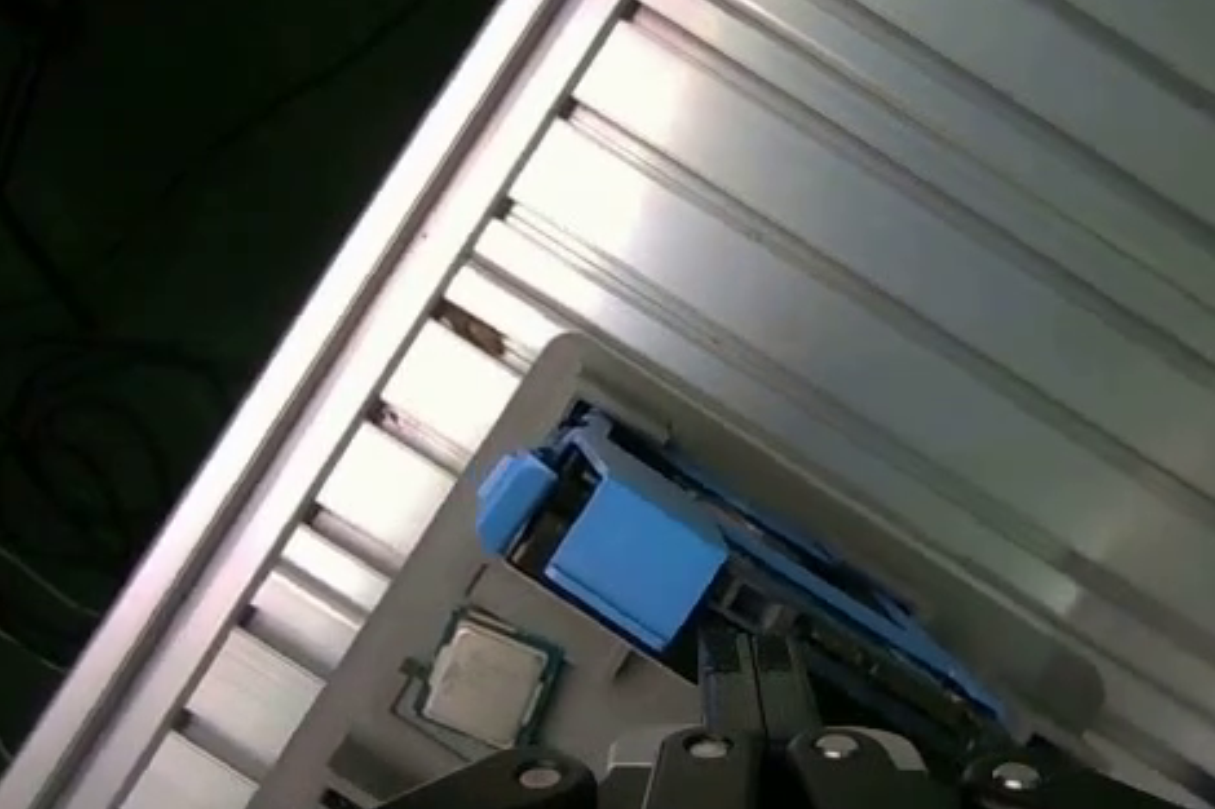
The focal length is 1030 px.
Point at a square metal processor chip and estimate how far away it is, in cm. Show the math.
Position in the image: (489, 675)
Edges: (435, 664), (541, 705)
Size in the image = sqrt((541 - 435)^2 + (705 - 664)^2) = 114 px
Physical size ≈ 3.5 cm
Depth = focal length * physical size / size in the image = 1030 * 3.5 / 114 = 31.6 cm
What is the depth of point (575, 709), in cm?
32.7
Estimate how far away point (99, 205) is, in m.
1.130
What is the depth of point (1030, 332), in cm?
34.6
